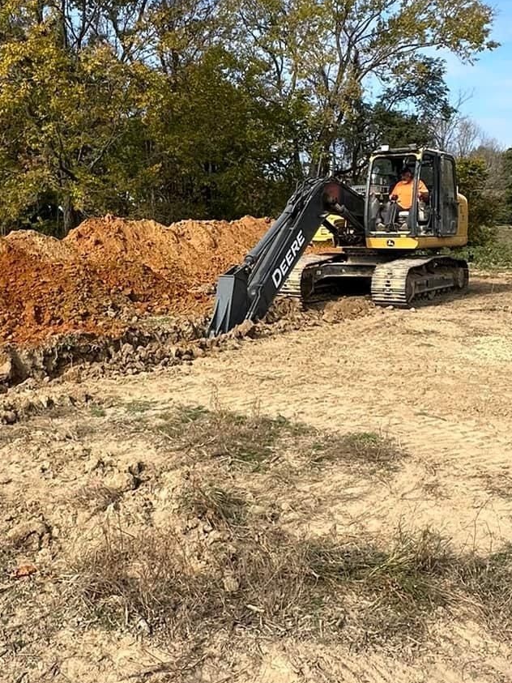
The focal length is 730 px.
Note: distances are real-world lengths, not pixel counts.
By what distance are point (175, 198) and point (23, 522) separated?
67.6ft

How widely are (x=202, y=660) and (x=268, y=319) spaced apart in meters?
9.07

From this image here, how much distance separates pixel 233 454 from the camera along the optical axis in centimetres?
637

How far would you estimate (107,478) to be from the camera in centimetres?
569

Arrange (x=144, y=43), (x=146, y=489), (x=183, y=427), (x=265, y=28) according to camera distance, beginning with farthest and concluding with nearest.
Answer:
1. (x=265, y=28)
2. (x=144, y=43)
3. (x=183, y=427)
4. (x=146, y=489)

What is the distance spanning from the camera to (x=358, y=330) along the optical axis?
1201cm

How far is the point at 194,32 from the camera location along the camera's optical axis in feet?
72.2

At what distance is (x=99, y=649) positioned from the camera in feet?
12.4

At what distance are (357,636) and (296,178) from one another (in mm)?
22881

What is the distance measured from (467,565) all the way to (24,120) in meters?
17.0

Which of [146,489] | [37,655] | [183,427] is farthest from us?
[183,427]

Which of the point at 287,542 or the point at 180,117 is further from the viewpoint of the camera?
the point at 180,117

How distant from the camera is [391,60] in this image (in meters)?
23.9

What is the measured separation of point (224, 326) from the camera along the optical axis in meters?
11.1

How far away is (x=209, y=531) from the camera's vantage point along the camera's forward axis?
4903 millimetres

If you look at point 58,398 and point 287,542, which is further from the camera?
point 58,398

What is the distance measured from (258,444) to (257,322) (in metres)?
5.17

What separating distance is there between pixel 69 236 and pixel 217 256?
11.6 feet

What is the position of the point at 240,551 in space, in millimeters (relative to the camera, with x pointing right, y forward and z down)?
(-124, 4697, 1264)

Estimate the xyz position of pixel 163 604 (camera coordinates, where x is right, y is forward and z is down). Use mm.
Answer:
(-528, 4132, 1405)

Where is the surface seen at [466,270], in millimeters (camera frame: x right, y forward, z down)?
(4511, 16672, -1660)

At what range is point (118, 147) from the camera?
1991 cm

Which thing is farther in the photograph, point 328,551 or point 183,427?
point 183,427
